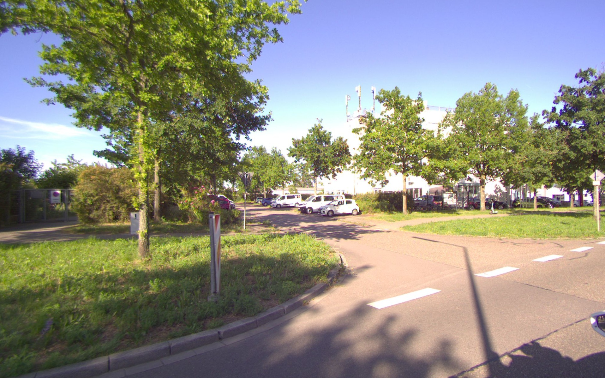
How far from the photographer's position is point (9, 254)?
21.8 feet

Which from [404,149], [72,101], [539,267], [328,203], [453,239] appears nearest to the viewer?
[539,267]

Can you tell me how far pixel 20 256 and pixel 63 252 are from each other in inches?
29.4

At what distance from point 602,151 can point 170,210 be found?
2672 centimetres

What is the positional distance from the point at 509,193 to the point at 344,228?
48717 mm

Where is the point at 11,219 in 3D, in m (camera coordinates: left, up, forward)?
(13.63, -1.37, 14.68)

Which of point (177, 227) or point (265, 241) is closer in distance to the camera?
point (265, 241)

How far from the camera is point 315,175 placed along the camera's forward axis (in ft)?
120

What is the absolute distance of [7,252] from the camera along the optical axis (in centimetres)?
720

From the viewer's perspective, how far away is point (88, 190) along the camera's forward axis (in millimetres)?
13806

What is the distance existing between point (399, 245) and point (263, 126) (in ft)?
31.5

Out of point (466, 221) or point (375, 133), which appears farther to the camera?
point (375, 133)

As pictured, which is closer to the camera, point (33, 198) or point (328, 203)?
point (33, 198)

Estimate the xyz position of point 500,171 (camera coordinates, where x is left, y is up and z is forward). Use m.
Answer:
(-21.42, 1.85, 33.47)

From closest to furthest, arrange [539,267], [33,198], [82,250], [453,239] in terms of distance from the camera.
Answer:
[539,267] < [82,250] < [453,239] < [33,198]

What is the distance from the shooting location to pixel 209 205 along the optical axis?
16.0 meters

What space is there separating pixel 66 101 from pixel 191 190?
696cm

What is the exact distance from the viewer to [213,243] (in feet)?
29.6

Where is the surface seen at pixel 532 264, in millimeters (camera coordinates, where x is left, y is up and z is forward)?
(-5234, -1650, 7014)

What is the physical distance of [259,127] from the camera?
16312 mm

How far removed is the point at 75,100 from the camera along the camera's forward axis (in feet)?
41.9

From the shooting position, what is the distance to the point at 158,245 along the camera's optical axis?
800 centimetres

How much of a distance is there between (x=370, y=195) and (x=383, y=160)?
13.1 m
